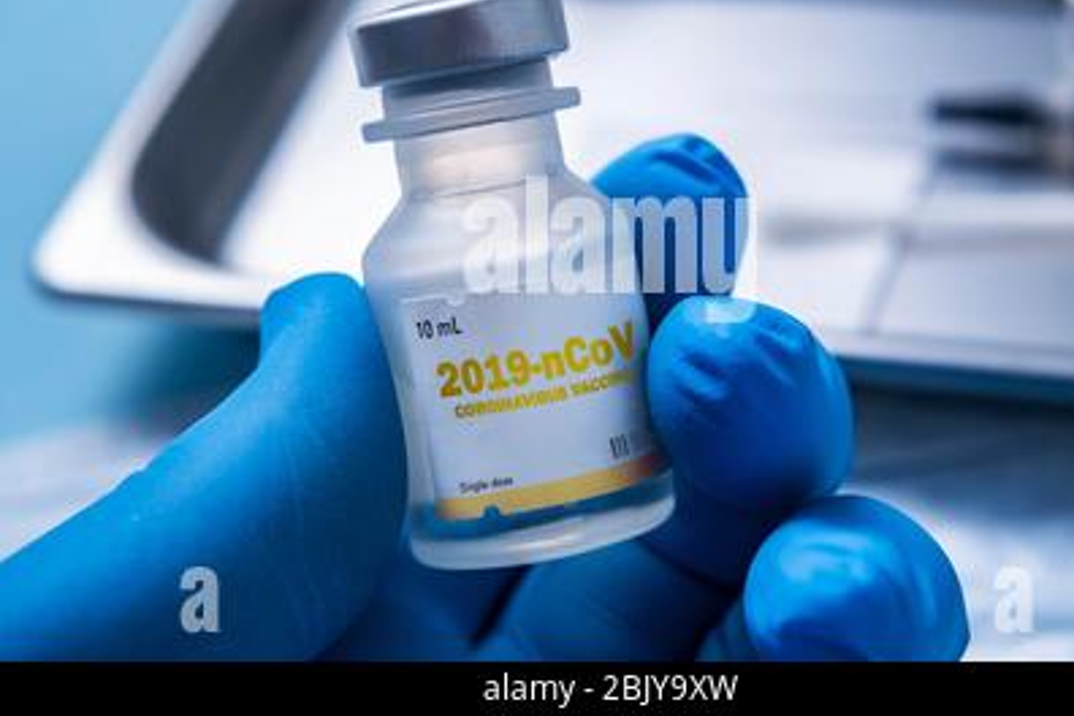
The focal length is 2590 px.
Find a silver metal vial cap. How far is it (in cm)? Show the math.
Location: (462, 61)
Edges: (359, 77), (565, 42)
Size in the image = sqrt((565 - 359)^2 + (77 - 42)^2) = 209 px
Real size: about 1.9 cm
Depth = focal length * real size / size in the image = 2590 * 1.9 / 209 = 23.5 cm
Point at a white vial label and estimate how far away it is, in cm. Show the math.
Location: (530, 400)
Edges: (413, 386), (646, 410)
Size in the image = sqrt((646 - 413)^2 + (410 - 386)^2) = 234 px
Real size: about 2.2 cm
Depth = focal length * real size / size in the image = 2590 * 2.2 / 234 = 24.4 cm
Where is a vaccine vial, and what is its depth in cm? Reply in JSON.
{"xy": [503, 291], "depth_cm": 23.6}
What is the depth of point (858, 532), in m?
0.243
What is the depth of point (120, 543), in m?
0.244
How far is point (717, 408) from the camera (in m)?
0.245
